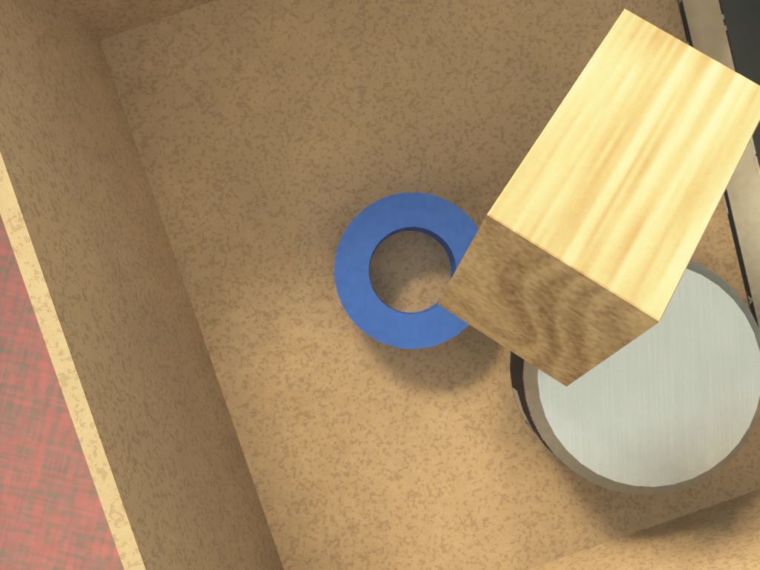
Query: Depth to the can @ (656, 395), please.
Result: 24.7 cm
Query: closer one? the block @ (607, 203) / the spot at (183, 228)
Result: the block @ (607, 203)
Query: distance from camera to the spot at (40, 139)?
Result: 19.0 cm
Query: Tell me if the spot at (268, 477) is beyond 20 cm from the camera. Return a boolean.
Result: true
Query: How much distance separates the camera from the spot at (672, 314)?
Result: 24.7 cm
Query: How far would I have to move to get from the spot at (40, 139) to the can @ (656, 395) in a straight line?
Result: 20.8 cm
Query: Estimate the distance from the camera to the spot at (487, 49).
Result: 28.2 cm
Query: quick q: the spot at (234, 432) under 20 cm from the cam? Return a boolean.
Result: false
